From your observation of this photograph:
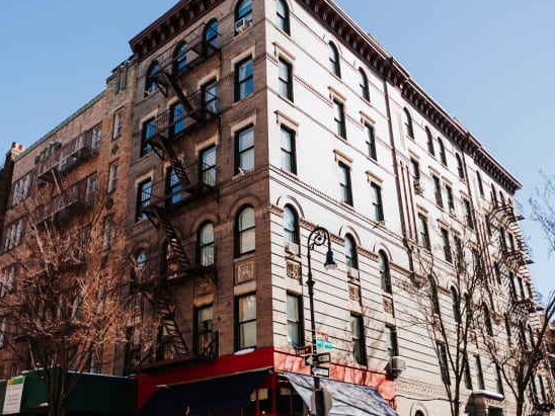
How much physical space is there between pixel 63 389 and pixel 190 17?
1891 centimetres

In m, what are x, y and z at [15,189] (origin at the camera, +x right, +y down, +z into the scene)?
(-17.70, -1.23, 37.44)

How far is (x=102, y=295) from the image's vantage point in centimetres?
2113

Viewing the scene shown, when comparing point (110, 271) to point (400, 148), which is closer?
point (110, 271)

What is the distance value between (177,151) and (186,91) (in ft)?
10.5

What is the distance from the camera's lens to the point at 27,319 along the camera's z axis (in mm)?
18973

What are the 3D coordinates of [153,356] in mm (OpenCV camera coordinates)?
(-5043, 6049, 22397)

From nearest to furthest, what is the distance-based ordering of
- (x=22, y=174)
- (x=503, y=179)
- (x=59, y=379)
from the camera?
(x=59, y=379), (x=22, y=174), (x=503, y=179)

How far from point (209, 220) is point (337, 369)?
25.8ft

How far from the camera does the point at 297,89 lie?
2506 cm

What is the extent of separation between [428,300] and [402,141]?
938 cm

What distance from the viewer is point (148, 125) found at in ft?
95.0

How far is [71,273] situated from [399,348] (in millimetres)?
14603

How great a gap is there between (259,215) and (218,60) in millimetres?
8930

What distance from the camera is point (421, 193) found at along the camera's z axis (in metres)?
31.7

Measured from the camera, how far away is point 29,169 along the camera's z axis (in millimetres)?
37051

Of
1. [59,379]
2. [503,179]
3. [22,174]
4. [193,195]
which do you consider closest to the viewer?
[59,379]

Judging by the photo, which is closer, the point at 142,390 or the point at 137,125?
the point at 142,390

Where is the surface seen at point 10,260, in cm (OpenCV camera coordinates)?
(-1638, 323, 3388)

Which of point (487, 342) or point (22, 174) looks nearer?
point (487, 342)

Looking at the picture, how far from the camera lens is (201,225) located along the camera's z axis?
76.3 feet

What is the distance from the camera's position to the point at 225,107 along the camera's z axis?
2453 centimetres

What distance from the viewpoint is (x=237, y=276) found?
68.5 feet
